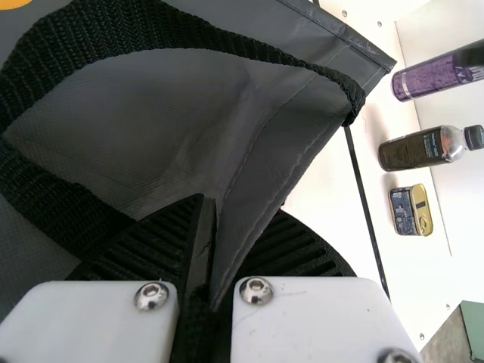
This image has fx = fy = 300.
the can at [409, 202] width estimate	70 mm
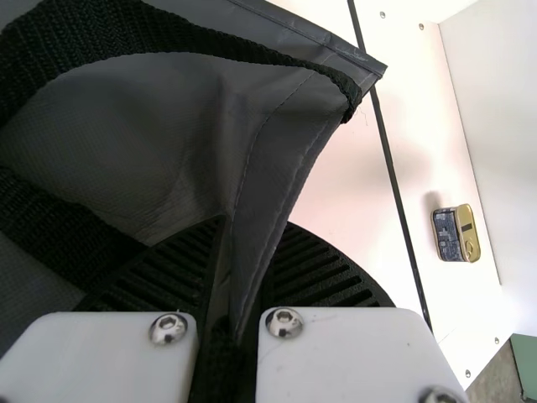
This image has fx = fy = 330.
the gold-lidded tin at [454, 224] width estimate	70 mm
